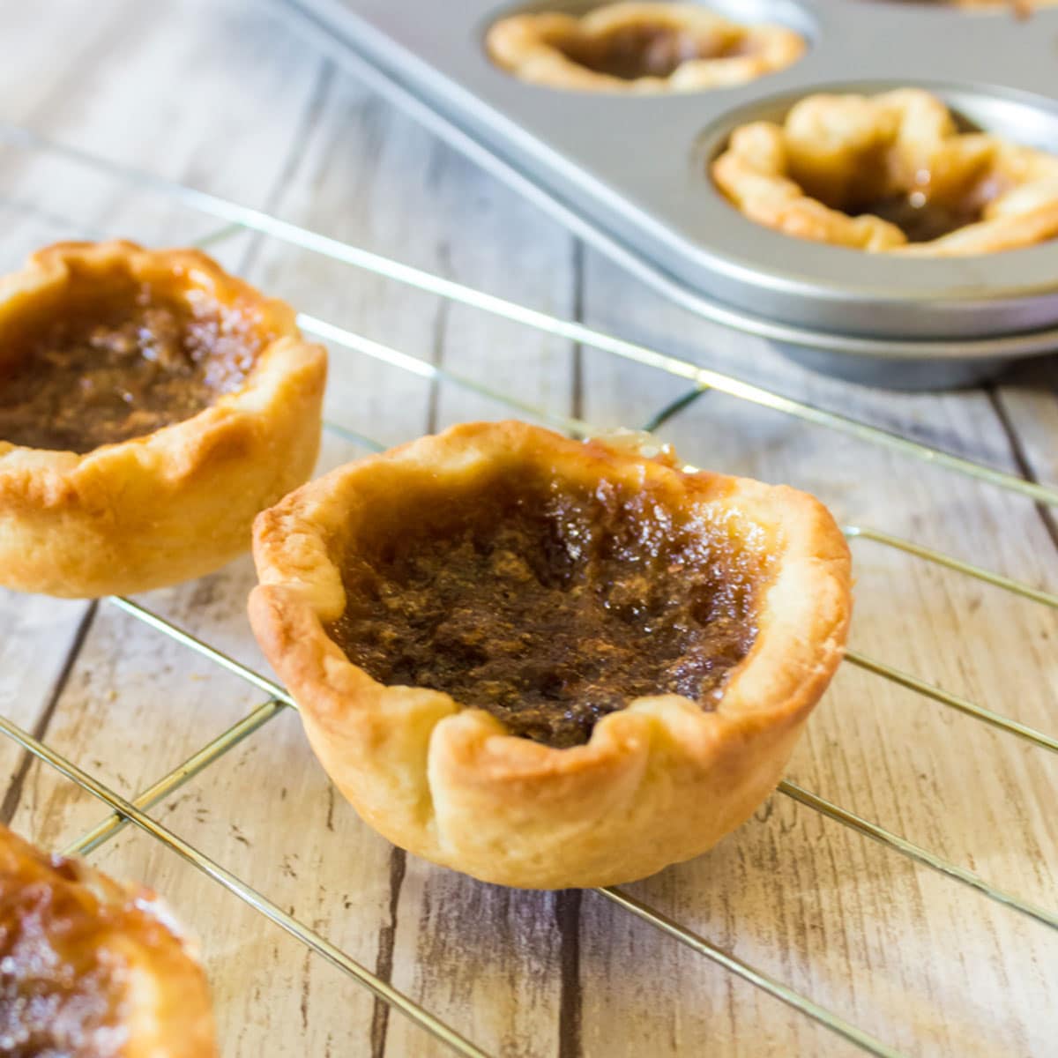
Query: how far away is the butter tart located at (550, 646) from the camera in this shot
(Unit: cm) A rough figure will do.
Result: The camera is 24 centimetres from the butter tart located at (550, 646).
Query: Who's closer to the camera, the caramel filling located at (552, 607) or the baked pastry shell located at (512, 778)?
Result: The baked pastry shell.
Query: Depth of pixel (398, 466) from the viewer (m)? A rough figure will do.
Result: 0.26 metres or so.
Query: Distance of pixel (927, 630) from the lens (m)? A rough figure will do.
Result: Its depth is about 0.28 metres.
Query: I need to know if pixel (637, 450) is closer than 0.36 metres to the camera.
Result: Yep.
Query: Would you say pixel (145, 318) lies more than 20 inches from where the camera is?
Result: Nope.
